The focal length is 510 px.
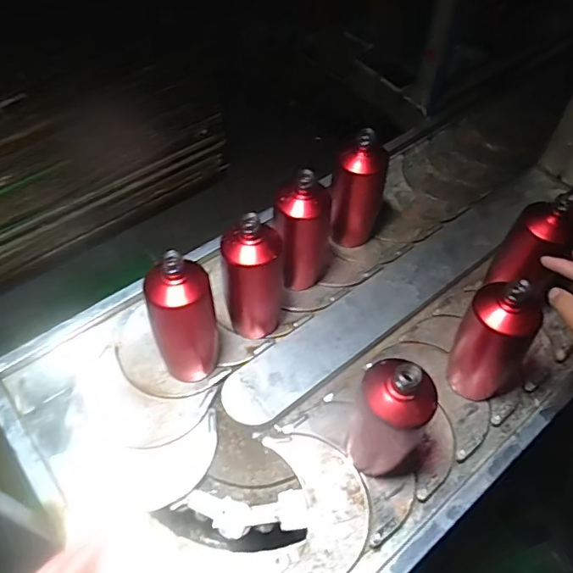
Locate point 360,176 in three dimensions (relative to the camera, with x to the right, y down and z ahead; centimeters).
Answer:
(11.0, -16.2, 75.0)

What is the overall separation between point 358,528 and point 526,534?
2.671 feet

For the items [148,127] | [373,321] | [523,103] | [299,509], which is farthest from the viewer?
[148,127]

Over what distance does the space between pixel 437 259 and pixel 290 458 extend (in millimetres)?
400

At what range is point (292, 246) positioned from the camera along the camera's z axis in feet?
2.41

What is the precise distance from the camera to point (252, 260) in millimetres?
646

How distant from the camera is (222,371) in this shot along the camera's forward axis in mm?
712

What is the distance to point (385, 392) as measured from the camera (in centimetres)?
50.8

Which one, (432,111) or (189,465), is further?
(432,111)

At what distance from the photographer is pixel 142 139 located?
1.58m

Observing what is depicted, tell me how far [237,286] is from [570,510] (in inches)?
40.60

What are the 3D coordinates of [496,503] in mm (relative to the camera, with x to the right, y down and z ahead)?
(509, 527, 1229)

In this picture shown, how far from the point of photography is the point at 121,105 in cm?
151.7

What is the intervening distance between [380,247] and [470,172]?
0.27 m

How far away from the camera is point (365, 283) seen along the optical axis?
806 mm

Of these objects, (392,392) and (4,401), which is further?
(4,401)

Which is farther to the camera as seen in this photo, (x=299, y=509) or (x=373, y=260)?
(x=373, y=260)

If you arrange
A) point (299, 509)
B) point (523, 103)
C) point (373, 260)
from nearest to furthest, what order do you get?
1. point (299, 509)
2. point (373, 260)
3. point (523, 103)

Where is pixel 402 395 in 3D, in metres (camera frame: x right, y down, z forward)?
(0.114, 0.108, 0.501)

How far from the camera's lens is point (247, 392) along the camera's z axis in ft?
2.24

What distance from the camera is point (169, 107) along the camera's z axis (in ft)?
5.16

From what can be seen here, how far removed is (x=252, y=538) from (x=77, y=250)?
1.25m

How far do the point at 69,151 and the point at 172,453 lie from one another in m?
1.15
